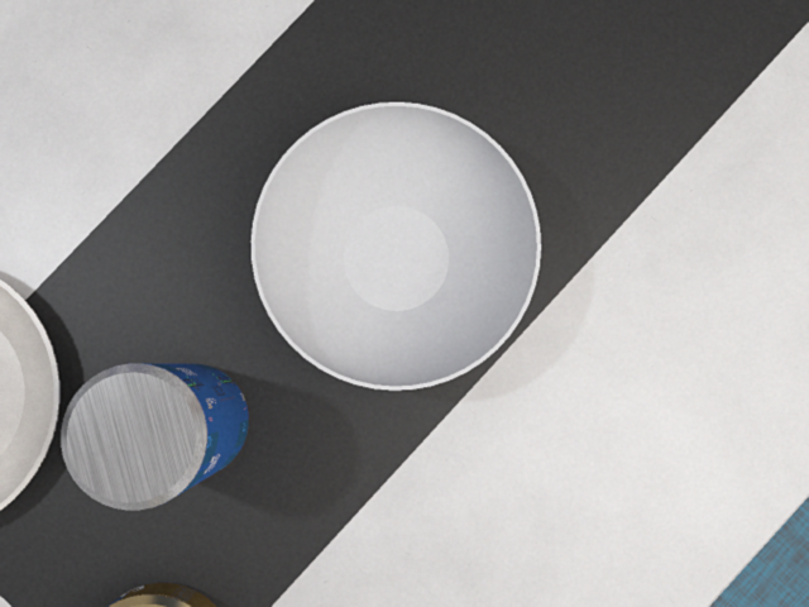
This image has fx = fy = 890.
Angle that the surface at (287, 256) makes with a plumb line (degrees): 37
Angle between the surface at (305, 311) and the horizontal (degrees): 53
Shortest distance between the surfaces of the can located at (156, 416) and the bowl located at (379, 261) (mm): 43
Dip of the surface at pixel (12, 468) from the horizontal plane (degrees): 26
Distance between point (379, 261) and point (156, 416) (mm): 176
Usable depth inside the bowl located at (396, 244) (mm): 61
